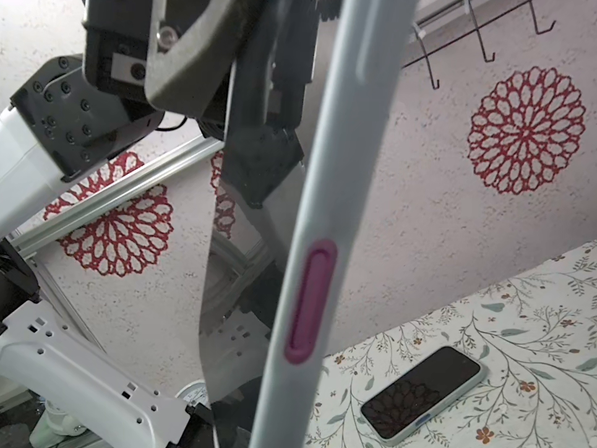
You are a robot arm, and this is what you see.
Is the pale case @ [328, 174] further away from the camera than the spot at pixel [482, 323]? no
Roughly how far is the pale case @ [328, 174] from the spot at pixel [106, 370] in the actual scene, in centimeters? 38.9 cm
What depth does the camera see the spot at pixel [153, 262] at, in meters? 0.693 m
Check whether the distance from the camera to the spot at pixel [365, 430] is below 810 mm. yes
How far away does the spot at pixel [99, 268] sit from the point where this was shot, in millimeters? 692 mm
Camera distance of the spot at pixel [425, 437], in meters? 0.461 m
